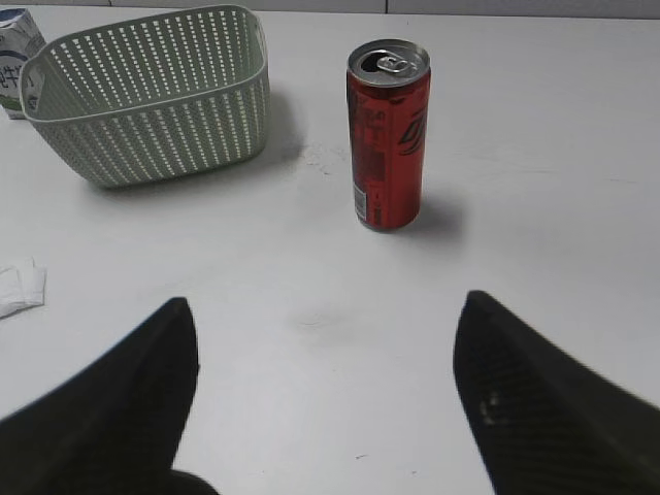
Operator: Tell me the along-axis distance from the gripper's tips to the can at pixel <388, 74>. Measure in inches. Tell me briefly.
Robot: 8.5 in or so.
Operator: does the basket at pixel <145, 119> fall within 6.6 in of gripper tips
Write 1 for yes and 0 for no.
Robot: 0
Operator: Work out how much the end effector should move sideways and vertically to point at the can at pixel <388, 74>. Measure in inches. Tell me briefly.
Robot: Slide 1.6 in right and 1.2 in up.
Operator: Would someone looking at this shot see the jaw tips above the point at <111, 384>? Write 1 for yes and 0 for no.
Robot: 1.
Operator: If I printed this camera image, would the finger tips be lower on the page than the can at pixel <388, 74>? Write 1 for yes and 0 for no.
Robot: 1.
